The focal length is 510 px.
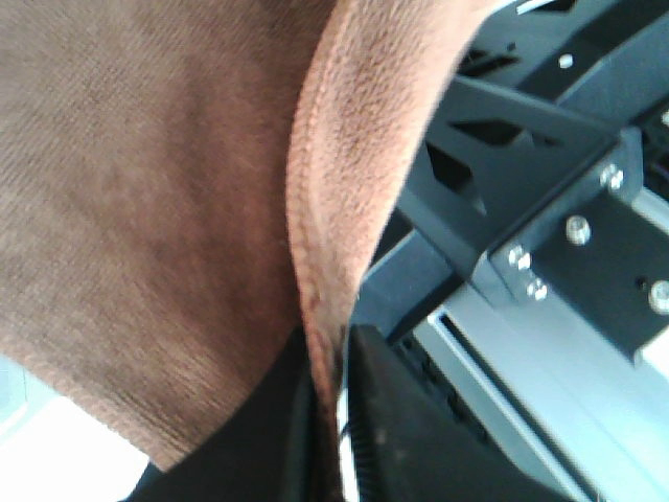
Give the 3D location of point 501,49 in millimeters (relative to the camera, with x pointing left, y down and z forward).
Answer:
(-106, -112, 326)

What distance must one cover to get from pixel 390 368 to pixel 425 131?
0.23m

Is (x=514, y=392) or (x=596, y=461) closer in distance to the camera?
(x=596, y=461)

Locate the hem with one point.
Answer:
[304,230]

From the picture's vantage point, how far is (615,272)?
0.20 metres

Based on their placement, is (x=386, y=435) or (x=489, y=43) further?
(x=489, y=43)

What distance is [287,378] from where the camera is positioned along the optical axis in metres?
0.09

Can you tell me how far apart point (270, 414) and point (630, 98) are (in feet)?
0.98

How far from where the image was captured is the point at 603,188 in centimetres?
21.4

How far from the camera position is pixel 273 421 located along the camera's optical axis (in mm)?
78

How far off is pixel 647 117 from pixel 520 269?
164mm

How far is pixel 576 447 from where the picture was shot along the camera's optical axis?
0.911 ft

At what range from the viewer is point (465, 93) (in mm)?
301

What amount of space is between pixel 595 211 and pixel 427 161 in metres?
0.10

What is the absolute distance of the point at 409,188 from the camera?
0.28 m

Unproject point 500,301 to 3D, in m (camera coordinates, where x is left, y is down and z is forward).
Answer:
(-0.079, 0.035, 0.244)

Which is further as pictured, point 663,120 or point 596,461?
point 663,120

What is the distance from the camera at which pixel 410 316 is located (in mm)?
340
